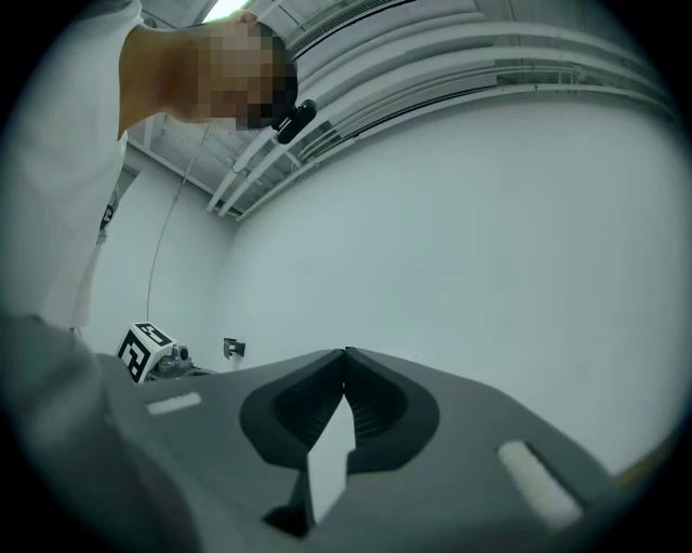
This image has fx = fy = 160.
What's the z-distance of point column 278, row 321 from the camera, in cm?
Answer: 95.7 centimeters
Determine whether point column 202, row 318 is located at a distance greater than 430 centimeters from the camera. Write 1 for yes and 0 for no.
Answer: 0
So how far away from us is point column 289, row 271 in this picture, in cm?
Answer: 107.9 centimeters
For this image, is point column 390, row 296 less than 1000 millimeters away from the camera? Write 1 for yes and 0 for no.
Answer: 1
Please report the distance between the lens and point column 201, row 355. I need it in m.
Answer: 1.629 meters
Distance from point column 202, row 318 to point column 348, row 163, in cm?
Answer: 260.3 centimeters
